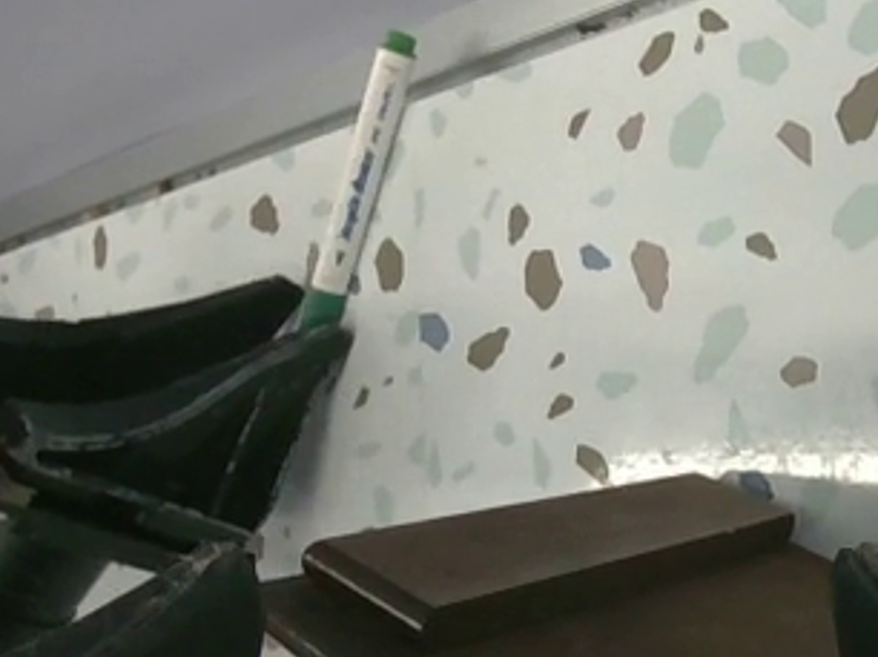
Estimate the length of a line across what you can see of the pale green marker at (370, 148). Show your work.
Physical size ≈ 10.5 cm
Edges: (317, 324), (404, 36)
Size in the image = √((404 - 317)² + (324 - 36)²) = 301 px
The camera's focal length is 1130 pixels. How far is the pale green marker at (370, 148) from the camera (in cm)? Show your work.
Distance = focal length · physical size / size in the image = 1130 · 10.5 / 301 = 39.4 cm
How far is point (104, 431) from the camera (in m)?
0.34
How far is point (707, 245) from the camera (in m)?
0.31
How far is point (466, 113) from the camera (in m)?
0.37
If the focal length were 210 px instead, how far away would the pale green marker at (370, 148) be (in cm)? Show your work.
Distance = focal length · physical size / size in the image = 210 · 10.5 / 301 = 7.3 cm
